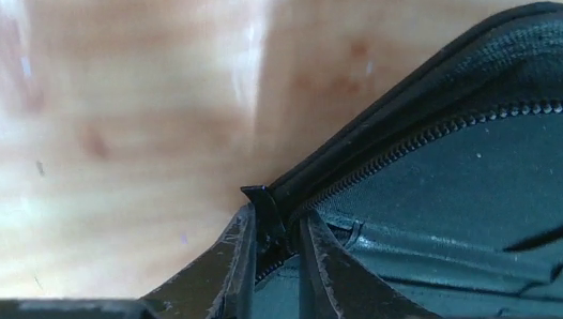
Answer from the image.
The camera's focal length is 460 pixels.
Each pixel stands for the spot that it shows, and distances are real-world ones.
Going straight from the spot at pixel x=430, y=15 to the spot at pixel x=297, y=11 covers 0.041 meters.
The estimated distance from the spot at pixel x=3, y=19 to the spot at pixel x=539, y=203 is 0.195 meters.
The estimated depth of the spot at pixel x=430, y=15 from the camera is 0.135 meters.
